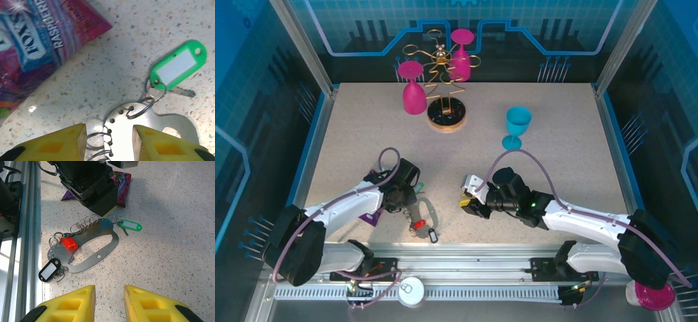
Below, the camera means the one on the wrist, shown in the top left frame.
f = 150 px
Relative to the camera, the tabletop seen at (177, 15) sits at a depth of 0.109 metres.
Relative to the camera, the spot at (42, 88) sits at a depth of 0.110 metres.
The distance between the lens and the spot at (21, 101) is 0.097 metres.
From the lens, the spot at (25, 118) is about 0.112 metres away.
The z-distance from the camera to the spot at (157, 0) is 0.106 metres.
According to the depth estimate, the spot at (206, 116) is 0.126 metres from the camera.
